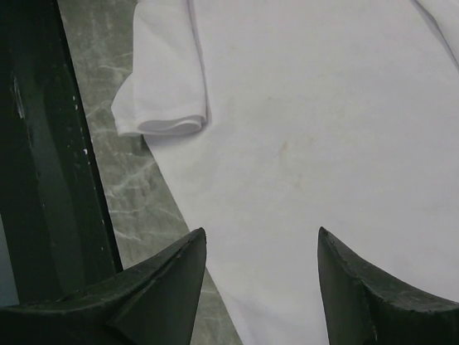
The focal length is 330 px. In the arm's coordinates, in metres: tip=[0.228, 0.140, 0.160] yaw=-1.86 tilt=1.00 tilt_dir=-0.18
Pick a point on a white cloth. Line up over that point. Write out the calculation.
White cloth: pixel (348, 124)
Spot straight below the gripper: (295, 236)
Gap right in the image ≈ 0.049 m
Gap up in the image ≈ 0.100 m
Image right, in the arm's axes = (cos(yaw), sin(yaw)) = (cos(-1.86), sin(-1.86)) = (-0.285, -0.958)
Image up, in the arm's axes = (-sin(yaw), cos(yaw)) = (0.958, -0.285)
Move = gap right × image right + gap up × image up = 0.049 × (-0.285, -0.958) + 0.100 × (0.958, -0.285) = (0.082, -0.075) m
New position = tip + move = (0.228, 0.140) + (0.082, -0.075) = (0.310, 0.065) m
Distance to move = √(0.082² + (-0.075)²) = 0.111 m
Already lined up (within 0.02 m)? 0.111 ≥ 0.02, so no
